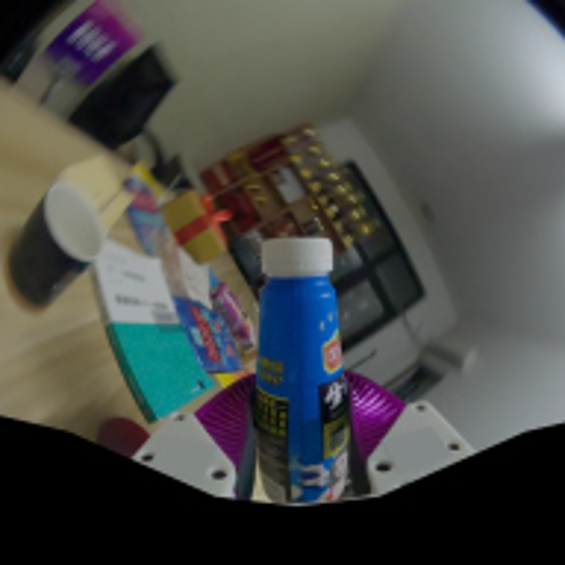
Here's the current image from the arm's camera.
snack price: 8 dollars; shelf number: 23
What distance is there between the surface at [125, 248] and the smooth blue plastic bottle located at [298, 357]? A straight line from the surface at [125, 248] to the smooth blue plastic bottle located at [298, 357] would be 1.2 ft long.
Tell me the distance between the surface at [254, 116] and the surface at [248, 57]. The distance of the surface at [254, 116] from the surface at [248, 57] is about 3.2 ft.
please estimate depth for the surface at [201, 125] From the lens, the surface at [201, 125] is about 6.6 ft away.
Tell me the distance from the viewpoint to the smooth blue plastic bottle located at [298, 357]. From the lens, the smooth blue plastic bottle located at [298, 357] is about 0.3 ft away.
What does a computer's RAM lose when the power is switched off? The data stored in it
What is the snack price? 8 dollars
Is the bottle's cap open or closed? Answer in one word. Closed
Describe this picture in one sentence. A gripper with ribbed purple fingers holds a blue bottle with a white cap, with a cup, colourful packages and other items behind it.
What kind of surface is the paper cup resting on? It is on a light wood-coloured tabletop.
